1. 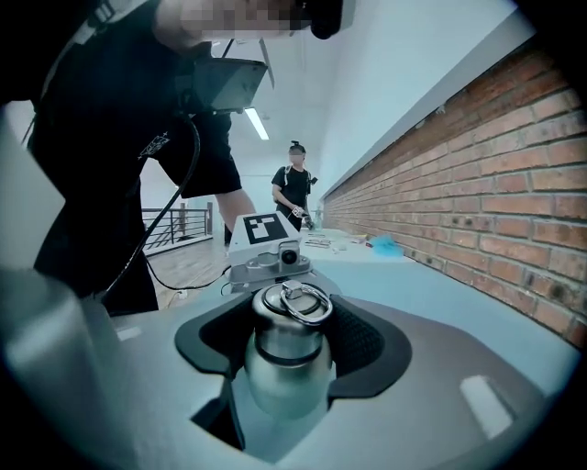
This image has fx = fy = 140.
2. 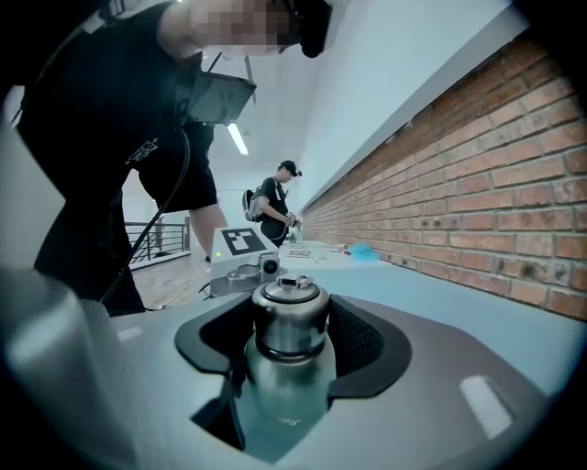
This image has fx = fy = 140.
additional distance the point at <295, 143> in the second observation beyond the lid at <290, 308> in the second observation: 3004 mm
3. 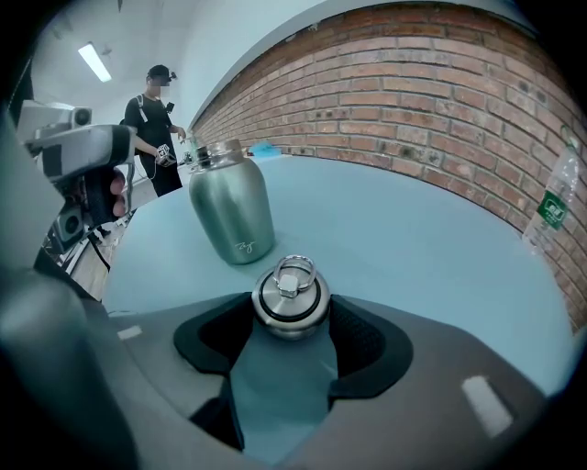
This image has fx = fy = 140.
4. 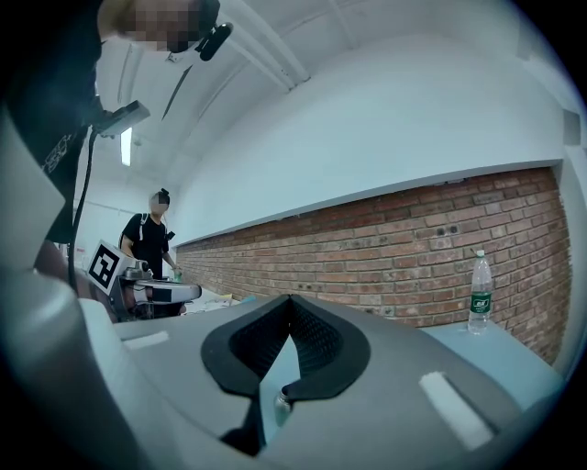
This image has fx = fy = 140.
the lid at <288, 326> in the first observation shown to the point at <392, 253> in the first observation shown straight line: 762 mm
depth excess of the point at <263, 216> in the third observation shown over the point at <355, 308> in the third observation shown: 69 mm
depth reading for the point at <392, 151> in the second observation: 564 mm
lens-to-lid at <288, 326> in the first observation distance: 71 mm
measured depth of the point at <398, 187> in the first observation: 669 mm
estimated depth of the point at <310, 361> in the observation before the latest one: 75 mm
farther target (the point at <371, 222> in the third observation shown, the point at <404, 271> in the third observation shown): the point at <371, 222> in the third observation shown
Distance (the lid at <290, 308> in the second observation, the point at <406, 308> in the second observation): 364 mm
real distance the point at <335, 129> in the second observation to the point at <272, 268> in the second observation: 1241 mm
